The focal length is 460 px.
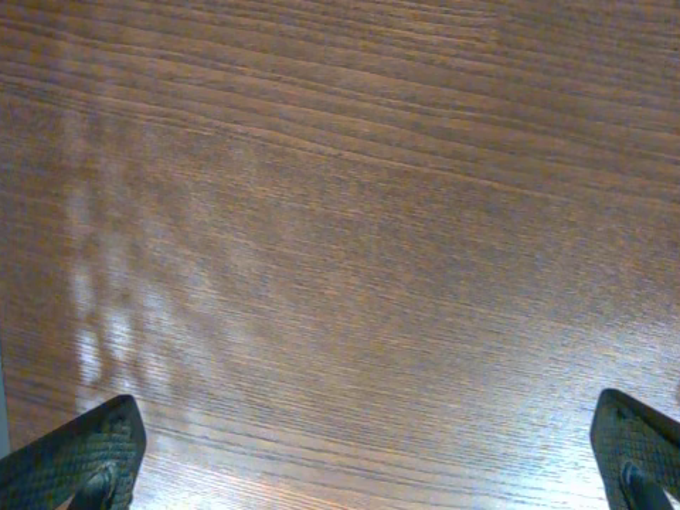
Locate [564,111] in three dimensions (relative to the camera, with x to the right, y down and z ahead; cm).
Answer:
(8.6, -5.5, 17.0)

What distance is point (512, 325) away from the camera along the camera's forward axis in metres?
0.196

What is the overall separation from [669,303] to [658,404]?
0.047 metres

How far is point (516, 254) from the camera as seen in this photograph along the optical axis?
188 mm

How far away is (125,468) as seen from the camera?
9.1cm

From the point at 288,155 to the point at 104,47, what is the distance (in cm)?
9.4

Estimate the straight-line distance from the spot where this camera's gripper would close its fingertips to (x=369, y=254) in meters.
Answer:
0.113

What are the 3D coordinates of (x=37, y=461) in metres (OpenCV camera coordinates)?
(-0.044, 0.030, 0.070)

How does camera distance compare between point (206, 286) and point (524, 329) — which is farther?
point (206, 286)

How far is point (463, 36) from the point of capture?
0.563 ft

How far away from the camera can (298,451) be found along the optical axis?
239 millimetres

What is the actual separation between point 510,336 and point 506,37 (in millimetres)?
122

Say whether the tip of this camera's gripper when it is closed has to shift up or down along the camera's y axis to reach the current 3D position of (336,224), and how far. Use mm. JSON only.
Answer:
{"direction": "up", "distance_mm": 47}

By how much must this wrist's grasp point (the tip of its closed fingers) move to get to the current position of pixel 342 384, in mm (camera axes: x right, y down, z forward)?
(-4, 29, 128)

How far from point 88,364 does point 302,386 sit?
0.119m

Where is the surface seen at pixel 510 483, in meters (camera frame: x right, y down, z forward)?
(0.083, 0.111, 0.216)

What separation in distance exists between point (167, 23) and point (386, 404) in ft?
0.639

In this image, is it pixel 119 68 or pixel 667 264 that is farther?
pixel 119 68

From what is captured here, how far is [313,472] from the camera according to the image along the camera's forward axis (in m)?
0.240

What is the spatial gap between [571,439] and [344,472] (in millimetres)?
112

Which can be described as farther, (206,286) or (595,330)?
(206,286)

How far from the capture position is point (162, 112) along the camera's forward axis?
208mm

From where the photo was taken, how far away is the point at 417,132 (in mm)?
185

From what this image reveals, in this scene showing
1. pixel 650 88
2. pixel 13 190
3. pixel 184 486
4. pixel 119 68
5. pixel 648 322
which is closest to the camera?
pixel 650 88

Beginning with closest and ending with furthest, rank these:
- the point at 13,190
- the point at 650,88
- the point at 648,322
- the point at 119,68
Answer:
the point at 650,88 → the point at 648,322 → the point at 119,68 → the point at 13,190

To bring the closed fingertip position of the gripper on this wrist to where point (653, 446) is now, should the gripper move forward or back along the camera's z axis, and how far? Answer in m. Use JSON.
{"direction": "back", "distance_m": 0.023}

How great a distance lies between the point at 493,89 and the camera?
17.4 centimetres
